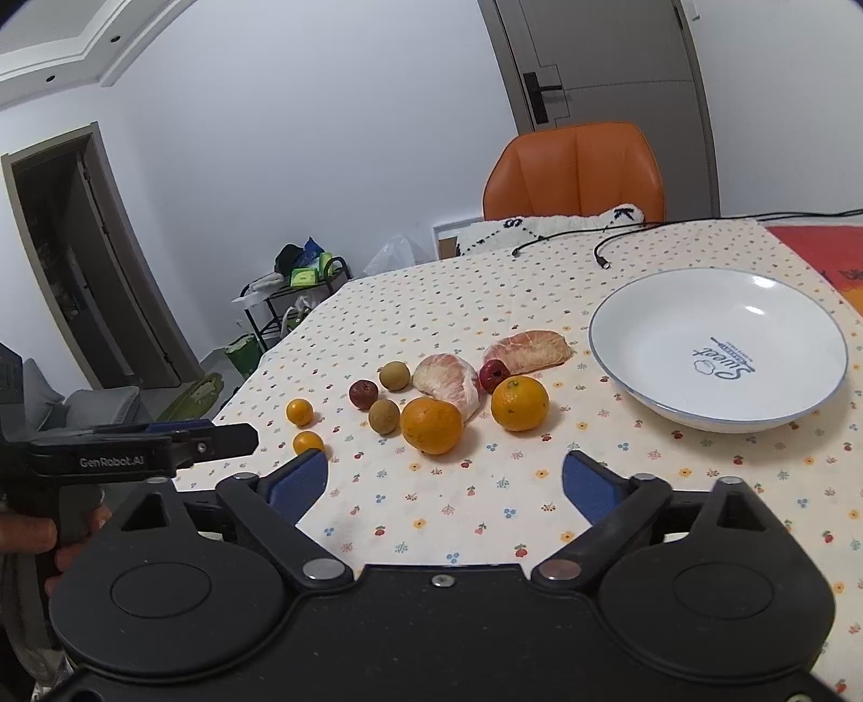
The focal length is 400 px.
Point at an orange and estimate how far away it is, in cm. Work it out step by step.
Position in the image: (519, 400)
Opposite edges: (491, 403), (548, 403)
Span in the image = 548 - 491 = 57 px
True span: about 3.9 cm
Depth = focal length * true span / span in the image = 400 * 3.9 / 57 = 27.4 cm
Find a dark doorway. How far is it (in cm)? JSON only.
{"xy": [124, 335], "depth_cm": 246.9}
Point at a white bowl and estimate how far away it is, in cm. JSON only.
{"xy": [720, 349], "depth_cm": 27.0}
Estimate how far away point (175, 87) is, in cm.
159.0
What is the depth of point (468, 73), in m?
1.436
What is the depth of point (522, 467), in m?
0.249
